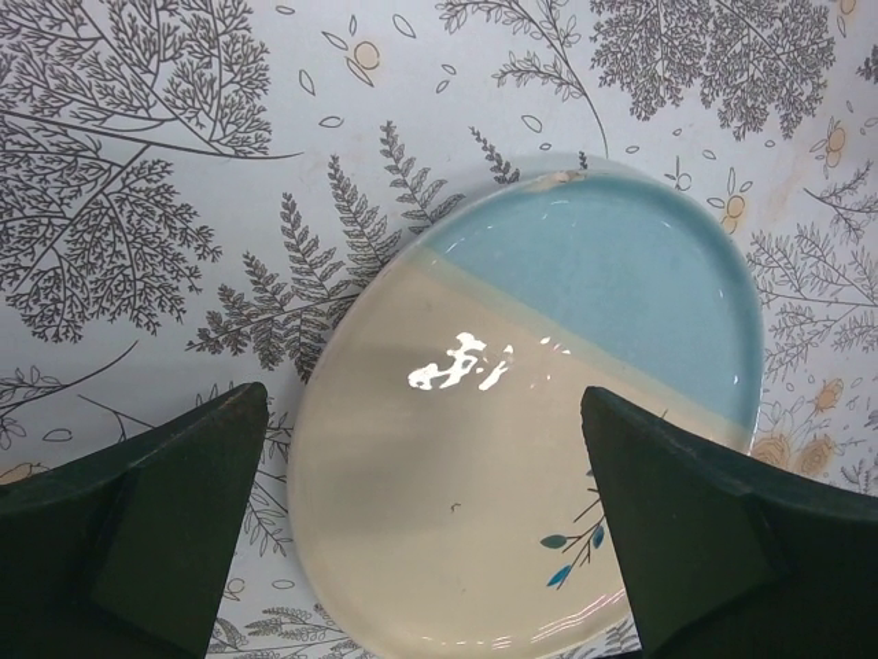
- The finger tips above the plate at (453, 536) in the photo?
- Yes
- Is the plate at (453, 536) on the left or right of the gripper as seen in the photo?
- Right
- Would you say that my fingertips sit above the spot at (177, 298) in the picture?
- No
